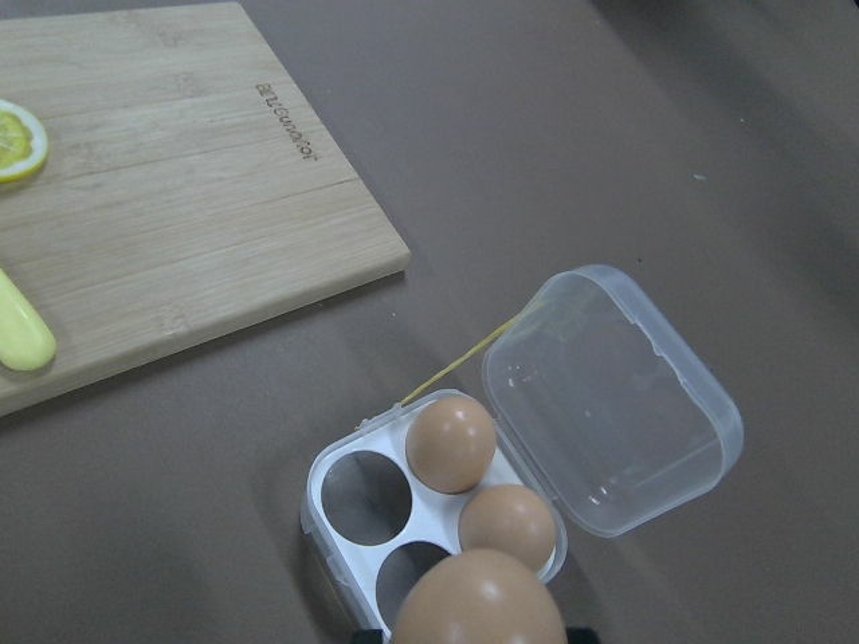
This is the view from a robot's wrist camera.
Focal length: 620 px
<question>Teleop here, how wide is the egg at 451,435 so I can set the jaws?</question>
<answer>approximately 4.0 cm</answer>
